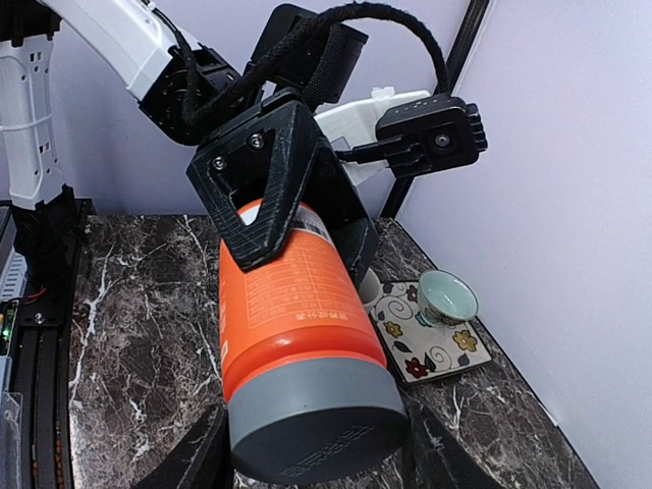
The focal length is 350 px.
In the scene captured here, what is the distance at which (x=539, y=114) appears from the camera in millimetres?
540

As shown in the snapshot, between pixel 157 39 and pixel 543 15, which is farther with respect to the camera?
pixel 543 15

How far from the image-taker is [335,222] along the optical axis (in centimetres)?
19.8

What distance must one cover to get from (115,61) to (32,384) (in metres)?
0.36

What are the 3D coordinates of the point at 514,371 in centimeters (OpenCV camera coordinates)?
(37.3, 23.7, 55.6)

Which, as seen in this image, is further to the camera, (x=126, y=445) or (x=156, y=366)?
(x=156, y=366)

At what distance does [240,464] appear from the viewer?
3.08 inches

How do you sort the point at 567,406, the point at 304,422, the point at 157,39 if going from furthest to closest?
the point at 567,406
the point at 157,39
the point at 304,422

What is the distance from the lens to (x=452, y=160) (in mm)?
166

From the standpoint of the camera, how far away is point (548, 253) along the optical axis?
541 mm

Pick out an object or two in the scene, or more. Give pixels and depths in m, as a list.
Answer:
- grey cap [316,427]: 0.074 m
- flowered coaster [433,341]: 0.550 m
- teal bowl [449,297]: 0.594 m

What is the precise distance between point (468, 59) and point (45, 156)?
82.2 cm

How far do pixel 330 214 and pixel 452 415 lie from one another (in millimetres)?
416

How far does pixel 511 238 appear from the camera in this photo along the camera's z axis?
0.61 m

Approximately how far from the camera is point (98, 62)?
0.43m

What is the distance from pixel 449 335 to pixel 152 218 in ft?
1.90

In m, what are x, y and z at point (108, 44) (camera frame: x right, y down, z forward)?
(-0.164, -0.159, 0.210)

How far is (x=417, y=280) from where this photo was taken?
0.66m
